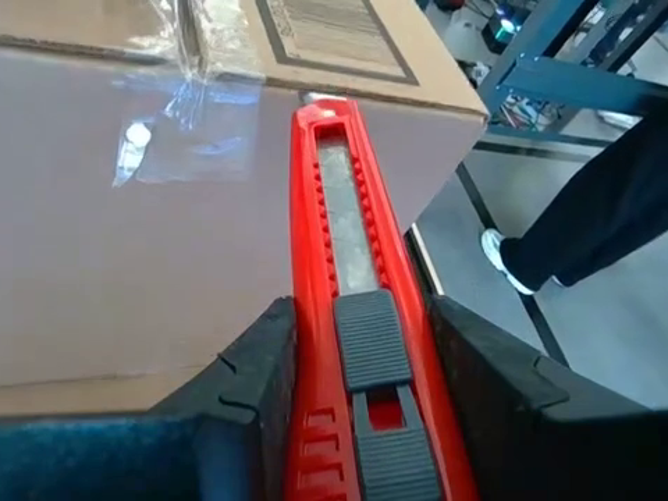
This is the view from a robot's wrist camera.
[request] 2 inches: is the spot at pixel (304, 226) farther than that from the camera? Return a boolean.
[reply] True
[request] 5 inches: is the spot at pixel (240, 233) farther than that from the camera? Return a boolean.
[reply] True
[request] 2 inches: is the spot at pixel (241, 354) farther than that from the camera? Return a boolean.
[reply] True
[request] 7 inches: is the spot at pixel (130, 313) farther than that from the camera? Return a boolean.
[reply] True
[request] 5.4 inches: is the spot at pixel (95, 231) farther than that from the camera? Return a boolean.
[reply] True
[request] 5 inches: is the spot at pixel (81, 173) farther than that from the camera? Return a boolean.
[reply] True
